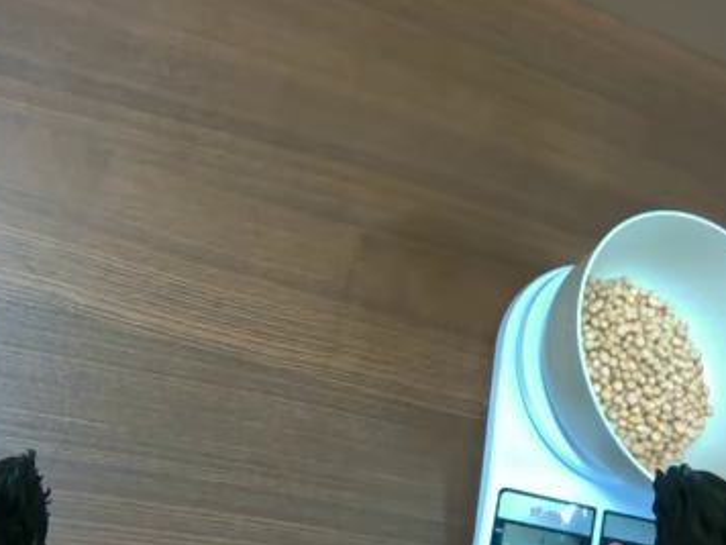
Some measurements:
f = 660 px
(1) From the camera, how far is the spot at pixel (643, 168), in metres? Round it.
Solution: approx. 0.54 metres
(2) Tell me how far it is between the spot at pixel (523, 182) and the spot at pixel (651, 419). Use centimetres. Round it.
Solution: approx. 19 centimetres
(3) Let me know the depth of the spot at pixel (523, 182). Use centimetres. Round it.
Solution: approx. 49 centimetres
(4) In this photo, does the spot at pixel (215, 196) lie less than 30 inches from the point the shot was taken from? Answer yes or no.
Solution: yes
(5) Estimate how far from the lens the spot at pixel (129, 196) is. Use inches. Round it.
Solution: approx. 15 inches
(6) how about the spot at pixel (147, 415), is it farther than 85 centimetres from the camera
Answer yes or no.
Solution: no
